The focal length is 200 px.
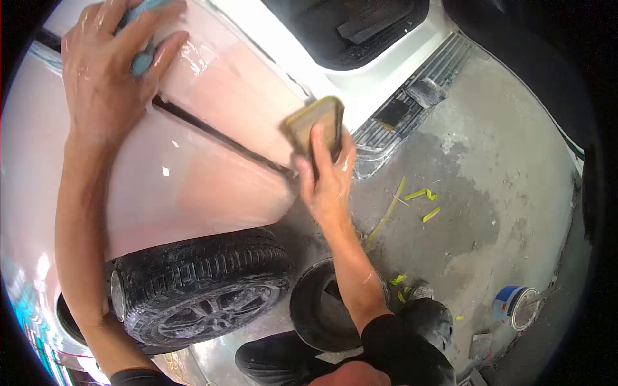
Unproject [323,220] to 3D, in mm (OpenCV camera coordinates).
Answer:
(46, 41, 312)

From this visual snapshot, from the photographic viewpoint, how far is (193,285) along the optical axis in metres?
0.373

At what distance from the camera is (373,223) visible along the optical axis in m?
0.817

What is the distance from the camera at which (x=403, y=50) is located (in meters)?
0.392

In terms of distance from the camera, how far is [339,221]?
12.44 inches

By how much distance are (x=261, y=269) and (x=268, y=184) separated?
27.8cm

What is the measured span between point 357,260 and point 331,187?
0.151 metres

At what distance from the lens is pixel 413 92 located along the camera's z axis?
0.492m

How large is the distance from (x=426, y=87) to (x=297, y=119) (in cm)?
55.7

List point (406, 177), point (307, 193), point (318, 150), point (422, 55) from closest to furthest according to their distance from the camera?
point (318, 150) < point (307, 193) < point (422, 55) < point (406, 177)

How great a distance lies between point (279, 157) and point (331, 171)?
0.086 meters

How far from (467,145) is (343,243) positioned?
0.893 m

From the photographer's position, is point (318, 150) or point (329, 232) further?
point (329, 232)

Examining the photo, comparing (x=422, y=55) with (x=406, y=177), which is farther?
(x=406, y=177)

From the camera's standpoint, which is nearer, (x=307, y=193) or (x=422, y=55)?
(x=307, y=193)

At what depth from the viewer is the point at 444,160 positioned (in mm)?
718

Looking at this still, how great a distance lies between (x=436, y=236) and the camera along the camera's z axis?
65.7 centimetres

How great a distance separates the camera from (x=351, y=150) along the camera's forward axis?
28.2 cm

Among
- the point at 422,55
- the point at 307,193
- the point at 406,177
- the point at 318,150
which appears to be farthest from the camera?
the point at 406,177

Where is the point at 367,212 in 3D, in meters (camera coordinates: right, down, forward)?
(0.331, 0.078, 0.860)

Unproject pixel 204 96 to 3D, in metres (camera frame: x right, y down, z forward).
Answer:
(-0.094, -0.103, 0.173)

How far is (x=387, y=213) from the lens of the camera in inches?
31.74

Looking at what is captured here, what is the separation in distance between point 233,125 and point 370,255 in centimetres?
76.1
